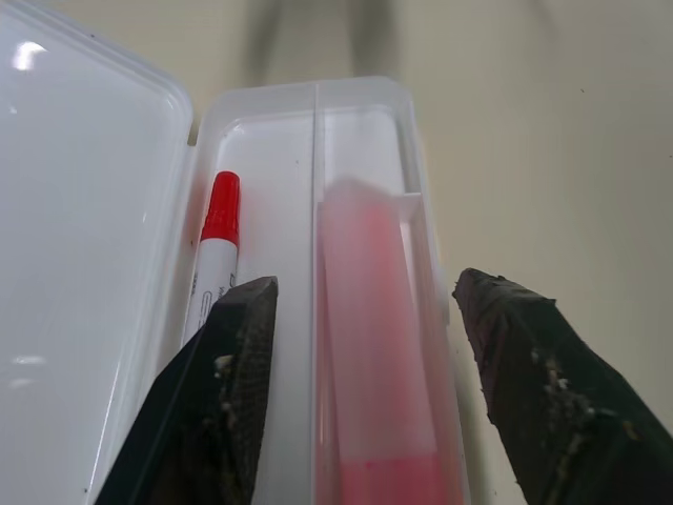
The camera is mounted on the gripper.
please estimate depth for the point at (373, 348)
4.6 inches
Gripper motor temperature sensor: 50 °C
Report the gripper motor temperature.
50 °C
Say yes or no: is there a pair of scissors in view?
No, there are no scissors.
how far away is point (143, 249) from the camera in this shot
5.4 inches
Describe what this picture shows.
Two dark, worn gripper fingers reach over an open white plastic case that holds a marker and a translucent pink object, on a pale surface.
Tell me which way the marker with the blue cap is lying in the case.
The marker's cap is red, not blue, and it lies lengthwise along the left side with the cap toward the far end.
